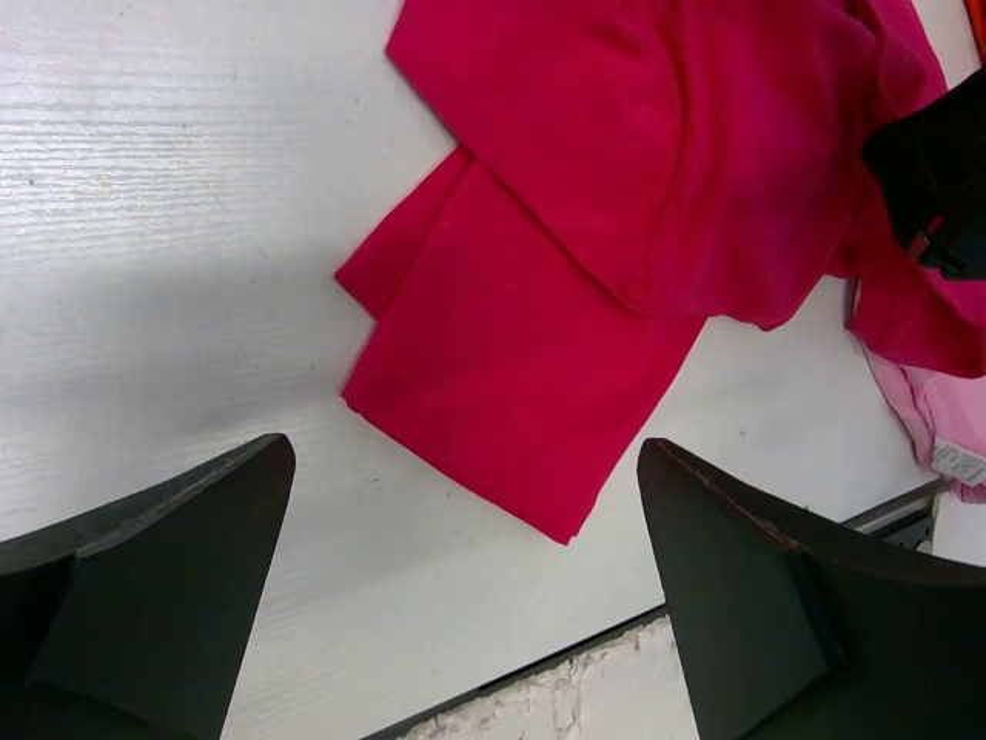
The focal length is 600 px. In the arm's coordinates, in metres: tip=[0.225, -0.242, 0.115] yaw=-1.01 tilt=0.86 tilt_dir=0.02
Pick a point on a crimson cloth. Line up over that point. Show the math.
Crimson cloth: pixel (655, 173)
Where the gripper would land: (348, 387)
Gap right in the image ≈ 0.127 m
Gap up in the image ≈ 0.084 m
Image right, in the arm's axes = (cos(yaw), sin(yaw)) = (cos(-1.01), sin(-1.01)) = (0.532, -0.847)
Image up, in the arm's axes = (-sin(yaw), cos(yaw)) = (0.847, 0.532)
Move = gap right × image right + gap up × image up = 0.127 × (0.532, -0.847) + 0.084 × (0.847, 0.532) = (0.139, -0.063) m
Goal = tip + move = (0.225, -0.242) + (0.139, -0.063) = (0.364, -0.305) m
Distance to move = √(0.139² + (-0.063)²) = 0.153 m
Lined up to begin with (within 0.02 m)? 0.153 ≥ 0.02, so no
